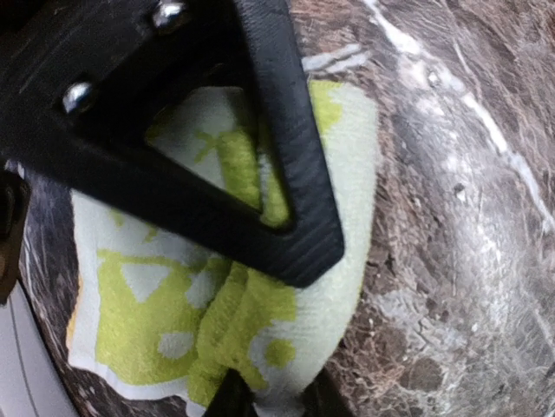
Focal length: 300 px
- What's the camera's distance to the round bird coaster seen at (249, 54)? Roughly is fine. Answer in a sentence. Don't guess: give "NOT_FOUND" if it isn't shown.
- NOT_FOUND
- What's the range from the camera to the point at (392, 43)? Roughly is fine. Answer in a sentence.
- I'd say 90 mm.
- Distance, the point at (351, 222) to the point at (436, 86)? Roughly is fine. Tell me briefly.
- 62 mm or so.
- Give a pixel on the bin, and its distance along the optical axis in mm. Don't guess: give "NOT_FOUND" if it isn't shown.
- NOT_FOUND
- Where in the image do you see the towel, and how far from the camera (in mm)? Don't guess: give "NOT_FOUND" if it isn't shown.
- (148, 314), 101 mm
